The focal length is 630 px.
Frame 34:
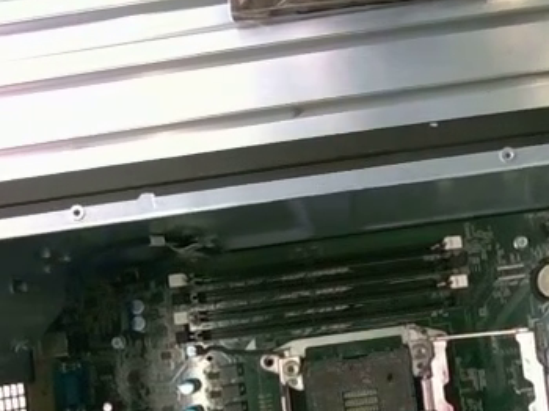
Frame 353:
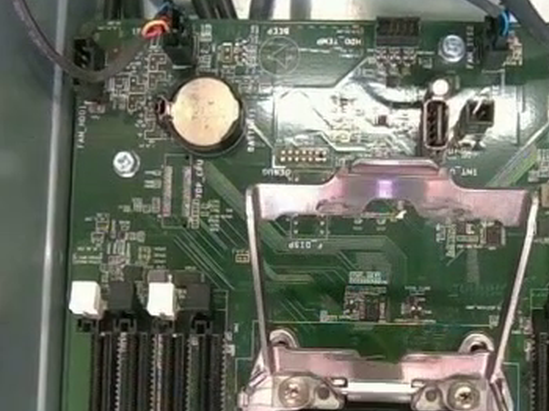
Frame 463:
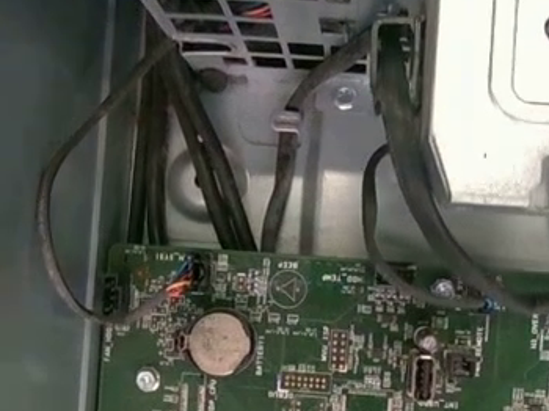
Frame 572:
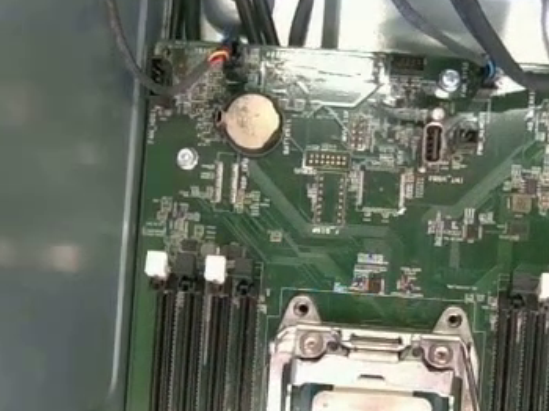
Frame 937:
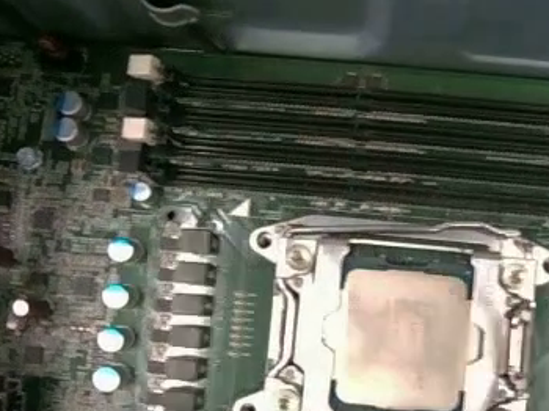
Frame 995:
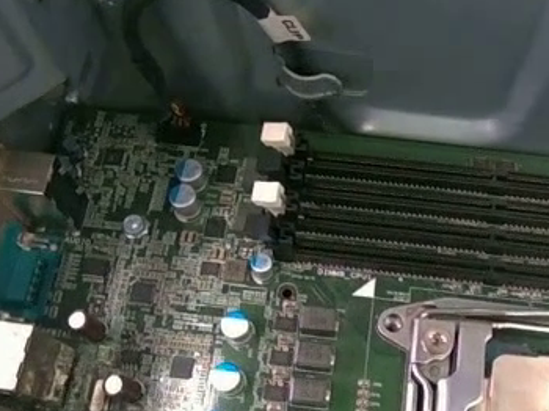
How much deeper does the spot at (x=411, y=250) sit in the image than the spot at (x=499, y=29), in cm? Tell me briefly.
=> About 2.5 cm.
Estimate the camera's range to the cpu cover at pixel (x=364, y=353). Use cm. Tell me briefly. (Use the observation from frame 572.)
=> It's roughly 21.5 cm from the lens.
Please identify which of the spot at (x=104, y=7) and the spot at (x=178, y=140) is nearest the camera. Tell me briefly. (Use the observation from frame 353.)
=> The spot at (x=178, y=140) is nearer the lens.
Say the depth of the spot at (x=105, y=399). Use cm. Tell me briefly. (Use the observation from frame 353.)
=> I'd estimate 17.5 cm.
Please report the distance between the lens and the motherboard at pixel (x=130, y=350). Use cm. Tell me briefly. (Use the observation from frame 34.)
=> It's 34.7 cm away.
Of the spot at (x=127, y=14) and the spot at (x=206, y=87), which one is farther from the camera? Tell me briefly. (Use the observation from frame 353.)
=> It would be the spot at (x=127, y=14).
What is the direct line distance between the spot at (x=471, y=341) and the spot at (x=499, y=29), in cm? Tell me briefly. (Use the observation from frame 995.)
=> ~8.3 cm
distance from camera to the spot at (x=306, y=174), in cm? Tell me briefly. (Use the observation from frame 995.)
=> 19.7 cm.
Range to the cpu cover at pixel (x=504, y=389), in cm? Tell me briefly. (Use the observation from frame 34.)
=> Depth: 31.6 cm.
